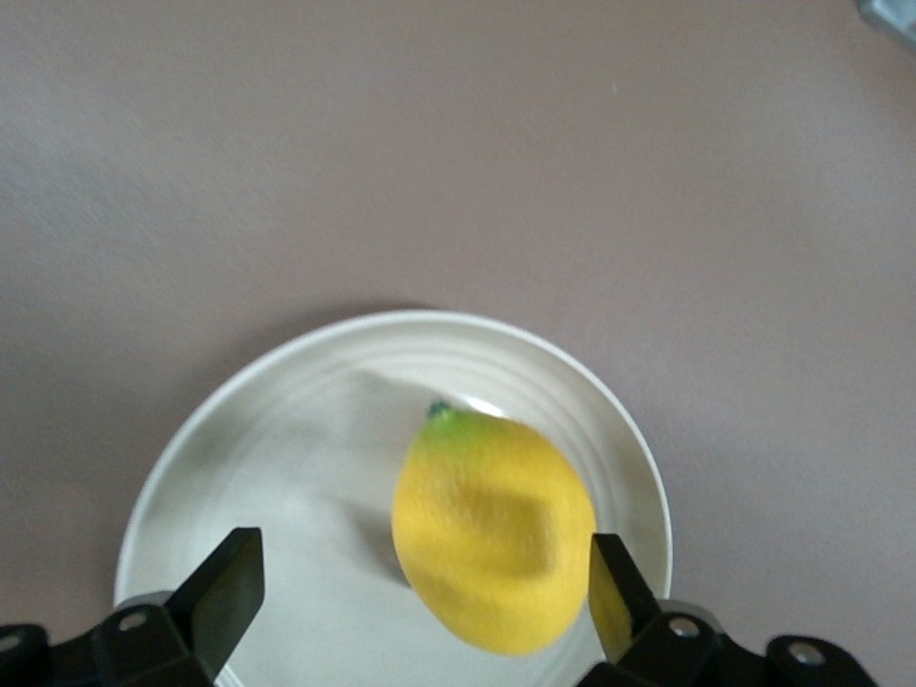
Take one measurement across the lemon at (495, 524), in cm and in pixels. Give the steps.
Real size: about 7.2 cm
Opposite edges: (462, 640), (524, 424)
Size in the image = sqrt((524 - 462)^2 + (640 - 424)^2) = 225 px
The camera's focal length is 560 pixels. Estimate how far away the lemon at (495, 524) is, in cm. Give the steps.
Depth = focal length * real size / size in the image = 560 * 7.2 / 225 = 17.9 cm
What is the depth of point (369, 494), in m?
0.210
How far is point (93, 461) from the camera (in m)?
0.194
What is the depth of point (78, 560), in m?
0.195
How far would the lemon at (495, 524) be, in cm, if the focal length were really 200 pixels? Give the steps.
Depth = focal length * real size / size in the image = 200 * 7.2 / 225 = 6.4 cm
